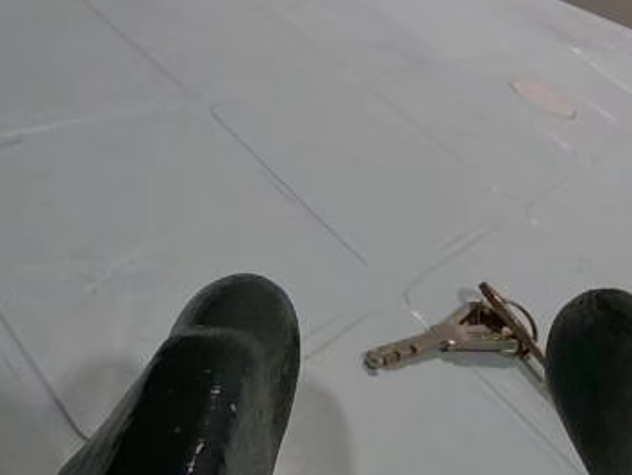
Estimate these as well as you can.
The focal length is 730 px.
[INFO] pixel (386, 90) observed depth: 38.9 centimeters
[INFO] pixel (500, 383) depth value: 21.7 centimeters
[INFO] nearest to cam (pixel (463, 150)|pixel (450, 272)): Pixel (450, 272)
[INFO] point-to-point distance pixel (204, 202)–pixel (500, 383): 11.2 centimeters
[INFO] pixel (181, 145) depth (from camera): 26.8 centimeters
